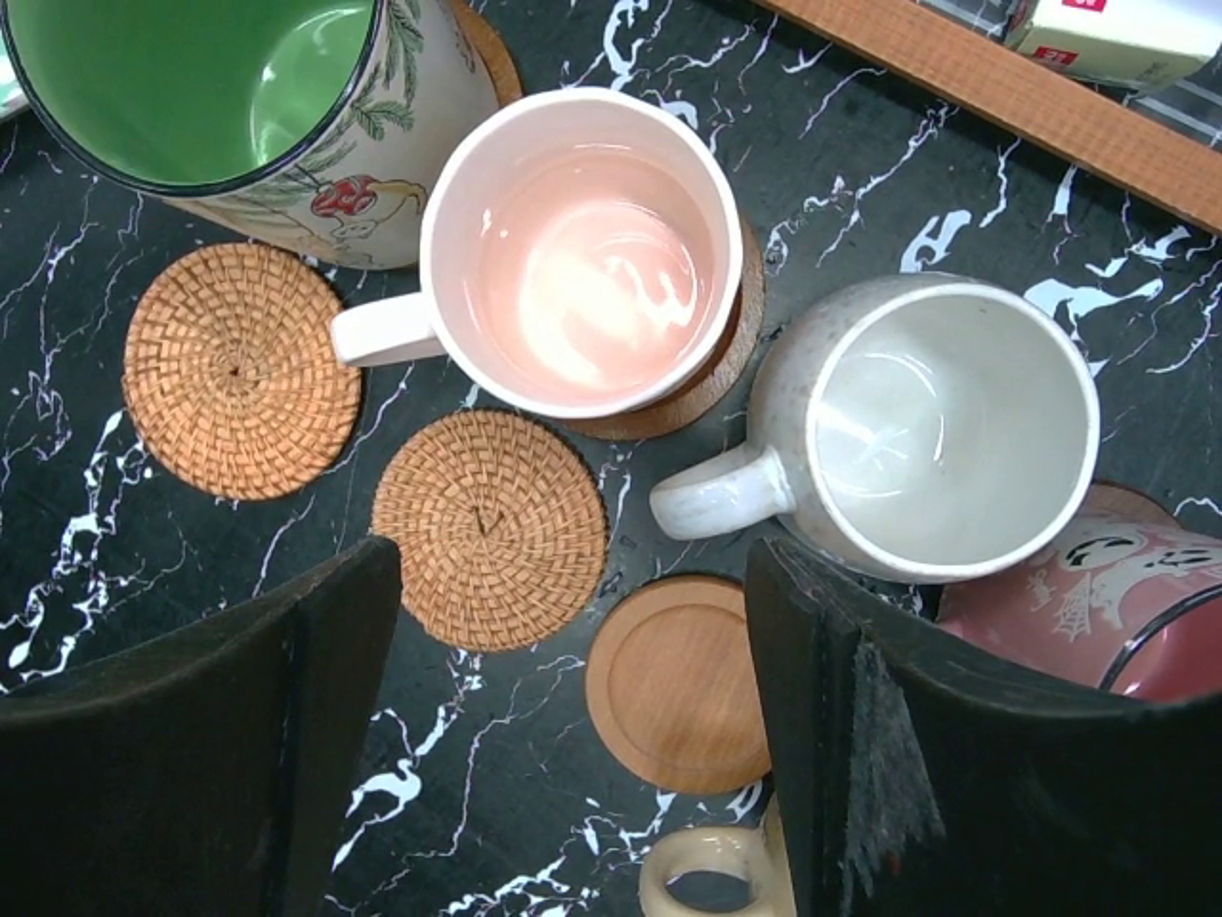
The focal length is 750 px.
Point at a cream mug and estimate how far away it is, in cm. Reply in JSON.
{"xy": [923, 444], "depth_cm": 27.5}
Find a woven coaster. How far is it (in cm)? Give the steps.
Location: (239, 396)
Edge pixels: (202, 248), (273, 496)
Size in the image = √((273 − 202)² + (496 − 248)²) = 258 px
Physical size ≈ 10.7 cm
Distance = focal length × physical size ÷ size in the image = 750 × 10.7 ÷ 258 = 31.1 cm
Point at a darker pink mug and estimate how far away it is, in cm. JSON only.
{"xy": [1114, 610], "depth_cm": 17.9}
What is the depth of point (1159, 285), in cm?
27.3
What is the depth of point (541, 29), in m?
0.291
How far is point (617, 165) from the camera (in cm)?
23.4
